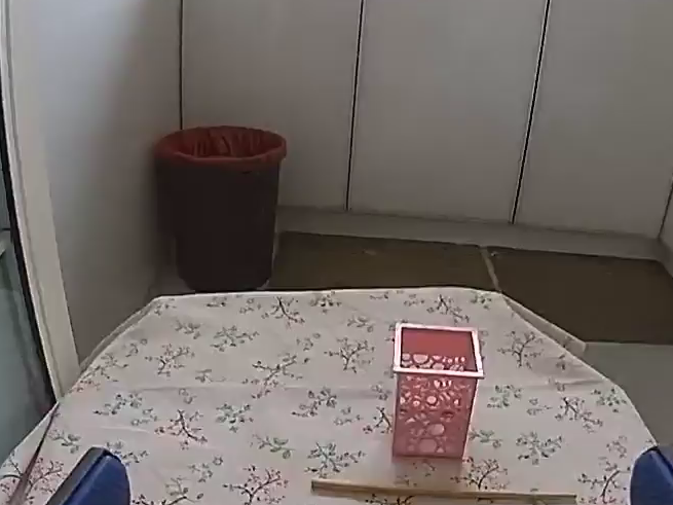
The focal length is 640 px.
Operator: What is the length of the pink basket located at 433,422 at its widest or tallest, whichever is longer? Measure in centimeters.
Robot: Roughly 12.3 centimeters.
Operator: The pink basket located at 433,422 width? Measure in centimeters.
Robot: Roughly 6.8 centimeters.
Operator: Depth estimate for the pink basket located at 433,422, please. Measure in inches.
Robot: Roughly 22.2 inches.
